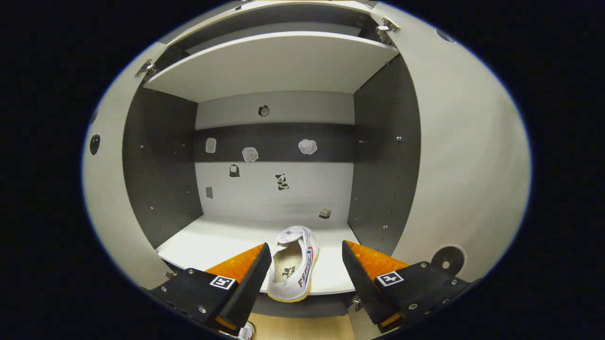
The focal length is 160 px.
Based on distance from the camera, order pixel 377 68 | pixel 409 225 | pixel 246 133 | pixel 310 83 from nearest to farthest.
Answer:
pixel 409 225
pixel 377 68
pixel 310 83
pixel 246 133

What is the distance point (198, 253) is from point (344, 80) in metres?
0.59

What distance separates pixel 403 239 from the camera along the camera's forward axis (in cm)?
14.4

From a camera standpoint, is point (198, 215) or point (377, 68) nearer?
point (377, 68)

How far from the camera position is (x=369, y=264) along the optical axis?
0.09 metres

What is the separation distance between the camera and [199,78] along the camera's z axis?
21.2 cm

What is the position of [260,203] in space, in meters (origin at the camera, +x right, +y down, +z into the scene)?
(-0.130, 0.105, 0.444)

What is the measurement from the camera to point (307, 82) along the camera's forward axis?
318 mm

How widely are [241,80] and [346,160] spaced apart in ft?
1.23

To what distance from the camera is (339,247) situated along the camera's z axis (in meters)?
0.32

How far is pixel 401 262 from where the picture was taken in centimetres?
7.9

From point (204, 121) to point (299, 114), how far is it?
31.0 cm

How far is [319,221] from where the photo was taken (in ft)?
1.49

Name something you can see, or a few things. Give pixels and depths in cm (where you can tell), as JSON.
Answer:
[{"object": "cabinet shelf", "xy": [213, 236], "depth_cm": 33.5}, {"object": "shoe", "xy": [293, 269]}]

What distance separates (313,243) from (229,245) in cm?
21.2

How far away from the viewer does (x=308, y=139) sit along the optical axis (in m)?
0.41

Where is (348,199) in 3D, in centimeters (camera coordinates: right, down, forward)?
(13.7, 9.0, 44.0)
